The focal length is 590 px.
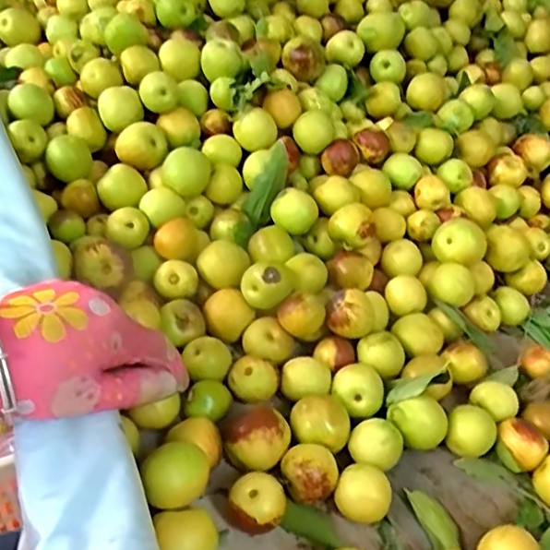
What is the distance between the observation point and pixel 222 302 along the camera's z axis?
1.470 ft

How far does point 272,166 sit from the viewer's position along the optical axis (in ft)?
1.571

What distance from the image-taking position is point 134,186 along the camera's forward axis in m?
0.484

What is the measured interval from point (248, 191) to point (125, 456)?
0.270 metres

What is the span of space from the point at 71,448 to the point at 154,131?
11.15 inches

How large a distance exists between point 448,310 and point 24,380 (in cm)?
32.1

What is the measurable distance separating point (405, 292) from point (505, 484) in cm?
15.5

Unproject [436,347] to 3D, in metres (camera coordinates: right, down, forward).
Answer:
(0.125, 0.056, 0.454)

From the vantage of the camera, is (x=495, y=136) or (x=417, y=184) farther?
(x=495, y=136)

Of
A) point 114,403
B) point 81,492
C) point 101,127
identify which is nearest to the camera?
point 81,492

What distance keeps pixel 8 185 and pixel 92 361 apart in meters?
0.194

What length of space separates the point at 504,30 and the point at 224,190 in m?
0.416

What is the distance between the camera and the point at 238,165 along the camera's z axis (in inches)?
19.92

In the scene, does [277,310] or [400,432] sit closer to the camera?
[400,432]

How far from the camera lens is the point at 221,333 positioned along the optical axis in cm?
44.5

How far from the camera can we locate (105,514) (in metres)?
0.267

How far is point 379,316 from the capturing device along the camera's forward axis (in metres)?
0.469

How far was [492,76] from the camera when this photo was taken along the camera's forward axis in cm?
67.4

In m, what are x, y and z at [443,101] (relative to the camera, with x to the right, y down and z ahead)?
(0.171, -0.175, 0.593)

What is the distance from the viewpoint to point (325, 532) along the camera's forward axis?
365mm

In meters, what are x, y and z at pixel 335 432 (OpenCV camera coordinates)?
(0.040, 0.104, 0.387)

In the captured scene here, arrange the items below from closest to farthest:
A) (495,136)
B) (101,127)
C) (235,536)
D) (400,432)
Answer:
(235,536) < (400,432) < (101,127) < (495,136)

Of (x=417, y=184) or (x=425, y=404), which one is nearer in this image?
(x=425, y=404)
